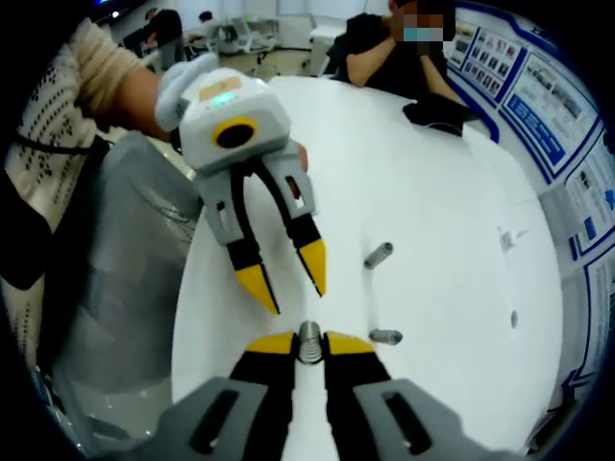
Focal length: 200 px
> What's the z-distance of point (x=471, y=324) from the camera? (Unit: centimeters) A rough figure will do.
22 centimeters
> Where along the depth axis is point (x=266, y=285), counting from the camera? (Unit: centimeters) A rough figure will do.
15 centimeters
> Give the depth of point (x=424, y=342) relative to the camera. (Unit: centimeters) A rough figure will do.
21 centimeters
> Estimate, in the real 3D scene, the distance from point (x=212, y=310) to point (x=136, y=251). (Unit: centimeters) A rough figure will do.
13 centimeters
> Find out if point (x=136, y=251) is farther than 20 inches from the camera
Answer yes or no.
no
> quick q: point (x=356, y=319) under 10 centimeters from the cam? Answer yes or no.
no
